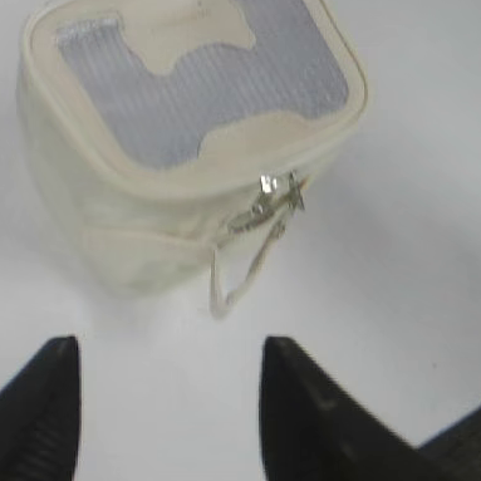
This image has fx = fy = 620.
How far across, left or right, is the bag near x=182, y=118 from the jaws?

Right by 0.010 m

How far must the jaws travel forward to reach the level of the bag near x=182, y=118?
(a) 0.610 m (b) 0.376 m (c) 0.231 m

(c)

